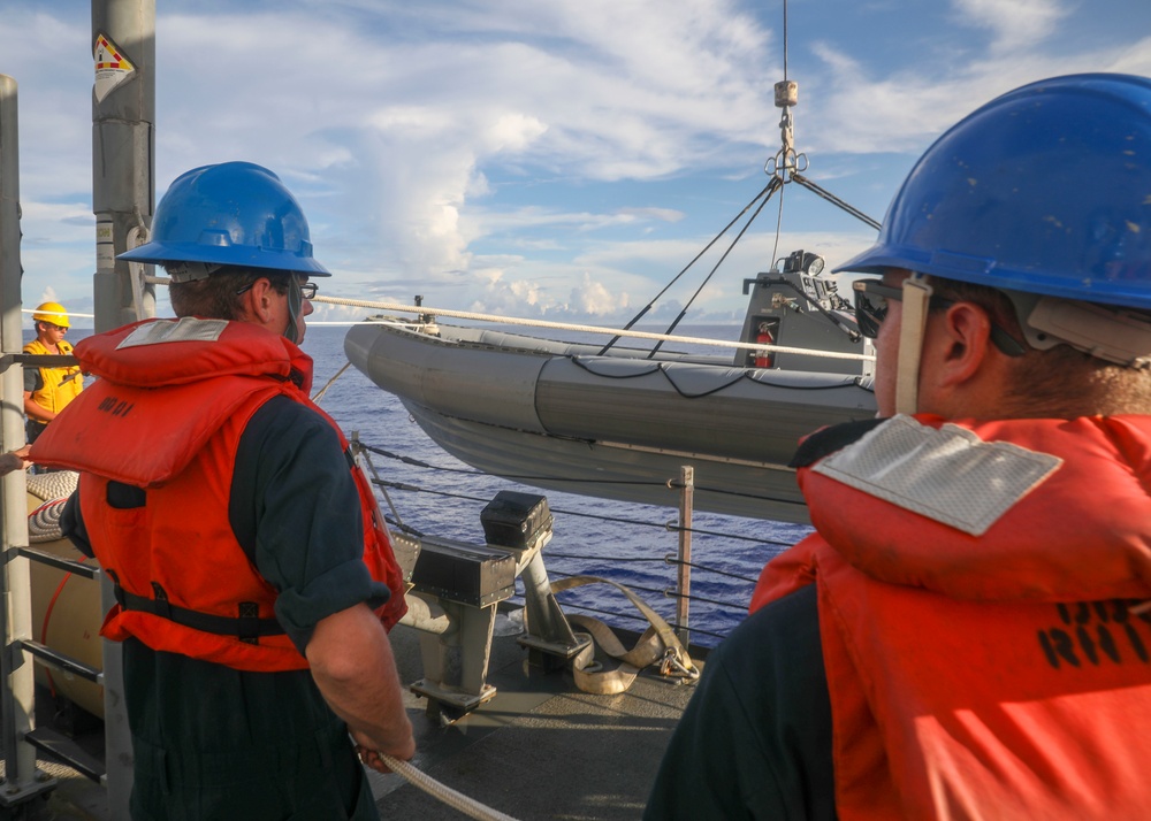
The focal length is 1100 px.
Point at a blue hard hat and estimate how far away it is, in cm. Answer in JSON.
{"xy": [230, 222], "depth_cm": 167.2}
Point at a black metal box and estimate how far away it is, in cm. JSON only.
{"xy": [464, 572], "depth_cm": 240.3}
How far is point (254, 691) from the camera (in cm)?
154.6
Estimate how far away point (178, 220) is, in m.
1.67
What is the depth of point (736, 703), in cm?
108.9
